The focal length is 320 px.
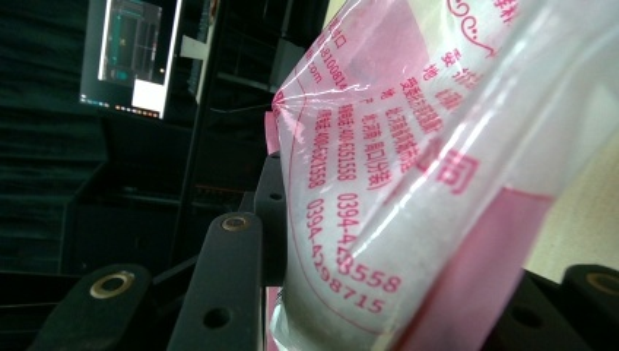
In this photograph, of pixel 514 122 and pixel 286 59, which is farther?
pixel 286 59

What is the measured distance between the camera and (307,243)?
7.5 cm

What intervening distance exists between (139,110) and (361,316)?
193.5 cm

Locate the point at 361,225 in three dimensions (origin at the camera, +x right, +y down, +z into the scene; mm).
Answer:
(11, 11, 69)

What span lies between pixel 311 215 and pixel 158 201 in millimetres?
1991

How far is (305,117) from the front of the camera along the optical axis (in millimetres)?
110

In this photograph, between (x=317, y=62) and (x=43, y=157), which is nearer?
(x=317, y=62)

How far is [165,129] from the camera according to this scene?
6.101ft

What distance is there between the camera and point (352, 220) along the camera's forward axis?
71 mm

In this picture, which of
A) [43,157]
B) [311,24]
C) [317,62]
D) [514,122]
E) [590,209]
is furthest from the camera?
[43,157]

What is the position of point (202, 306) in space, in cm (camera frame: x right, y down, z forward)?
(-1.9, 2.2, 5.4)

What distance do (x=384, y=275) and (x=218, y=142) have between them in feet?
5.336

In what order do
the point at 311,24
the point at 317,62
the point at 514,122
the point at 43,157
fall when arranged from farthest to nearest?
1. the point at 43,157
2. the point at 311,24
3. the point at 317,62
4. the point at 514,122

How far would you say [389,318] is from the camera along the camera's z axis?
0.198 ft

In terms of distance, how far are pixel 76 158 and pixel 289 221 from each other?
2.324m

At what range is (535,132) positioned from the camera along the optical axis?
5.8 cm

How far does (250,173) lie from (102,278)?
186.6 cm

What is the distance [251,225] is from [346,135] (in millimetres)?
38

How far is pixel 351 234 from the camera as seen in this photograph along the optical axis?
6.9 centimetres

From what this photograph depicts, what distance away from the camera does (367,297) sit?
62mm

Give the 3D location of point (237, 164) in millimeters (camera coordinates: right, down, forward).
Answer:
(-410, -64, 1799)

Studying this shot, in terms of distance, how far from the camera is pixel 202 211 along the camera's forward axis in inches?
78.96

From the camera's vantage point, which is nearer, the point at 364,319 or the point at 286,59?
the point at 364,319
